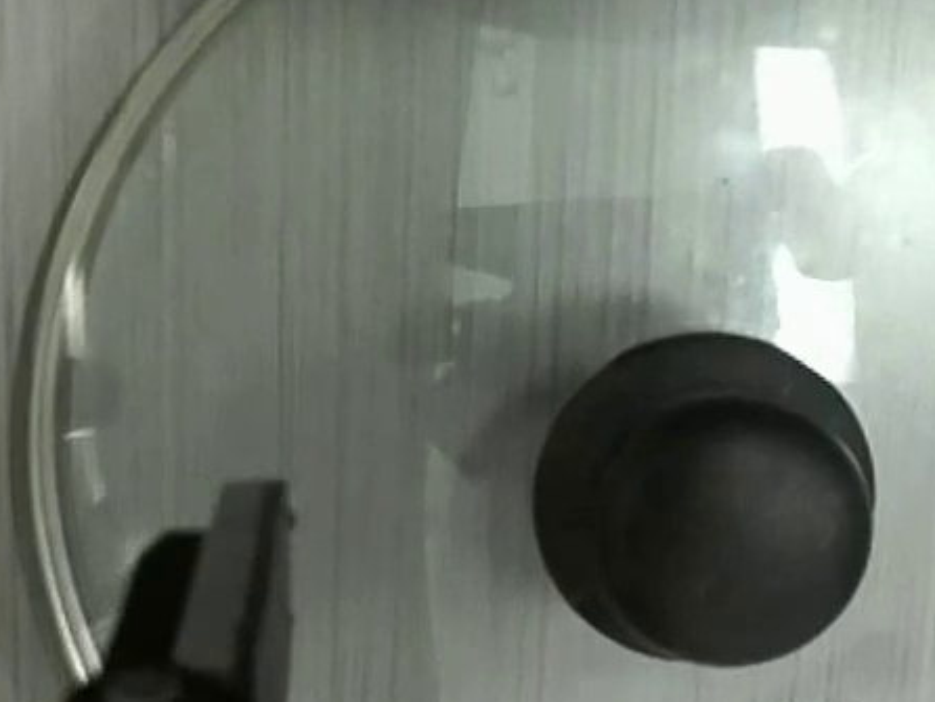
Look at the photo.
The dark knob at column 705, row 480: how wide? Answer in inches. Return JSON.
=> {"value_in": 2.3}
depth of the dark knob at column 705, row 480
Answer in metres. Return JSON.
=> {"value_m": 0.259}
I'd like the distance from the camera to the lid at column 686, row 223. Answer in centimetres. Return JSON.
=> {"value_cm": 30.2}
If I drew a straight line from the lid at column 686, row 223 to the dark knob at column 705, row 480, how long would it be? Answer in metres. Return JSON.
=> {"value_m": 0.064}
